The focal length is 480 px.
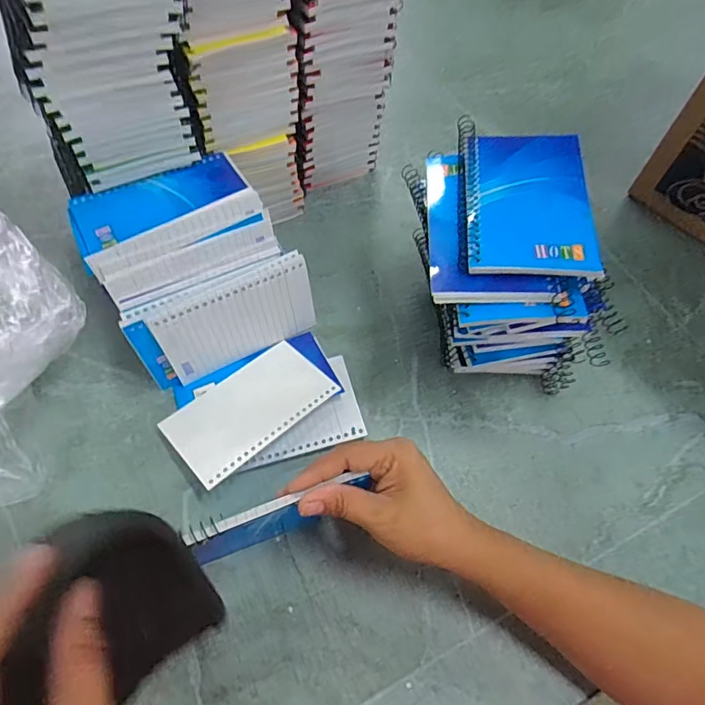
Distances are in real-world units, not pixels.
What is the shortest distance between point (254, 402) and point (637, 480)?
318mm

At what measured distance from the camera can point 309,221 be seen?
521 mm

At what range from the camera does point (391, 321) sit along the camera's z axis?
454 mm

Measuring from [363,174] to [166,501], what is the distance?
16.06 inches

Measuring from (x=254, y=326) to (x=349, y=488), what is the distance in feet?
0.59

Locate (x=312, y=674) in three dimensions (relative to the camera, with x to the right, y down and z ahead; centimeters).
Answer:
(-2.7, 21.4, 31.6)

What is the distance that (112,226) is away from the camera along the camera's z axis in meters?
0.37

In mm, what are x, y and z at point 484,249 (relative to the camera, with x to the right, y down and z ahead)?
(86, -67, 310)

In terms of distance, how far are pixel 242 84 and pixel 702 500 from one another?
0.50m

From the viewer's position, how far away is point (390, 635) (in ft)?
1.07

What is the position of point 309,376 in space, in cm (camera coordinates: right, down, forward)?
(-3.7, 2.1, 41.1)

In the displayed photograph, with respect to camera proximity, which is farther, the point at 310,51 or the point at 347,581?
the point at 310,51

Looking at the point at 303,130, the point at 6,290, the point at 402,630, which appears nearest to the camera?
the point at 402,630

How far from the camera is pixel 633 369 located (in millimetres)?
426

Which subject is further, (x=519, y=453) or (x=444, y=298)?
(x=519, y=453)

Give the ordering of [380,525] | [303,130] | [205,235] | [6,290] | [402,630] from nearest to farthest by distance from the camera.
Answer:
1. [380,525]
2. [402,630]
3. [205,235]
4. [6,290]
5. [303,130]

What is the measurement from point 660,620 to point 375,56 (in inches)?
19.45

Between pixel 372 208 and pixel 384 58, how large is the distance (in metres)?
0.14

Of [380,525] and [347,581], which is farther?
[347,581]

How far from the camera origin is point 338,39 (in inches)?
16.30

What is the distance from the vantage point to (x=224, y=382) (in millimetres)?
414

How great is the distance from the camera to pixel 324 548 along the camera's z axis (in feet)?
1.17

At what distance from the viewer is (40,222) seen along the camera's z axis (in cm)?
50.4
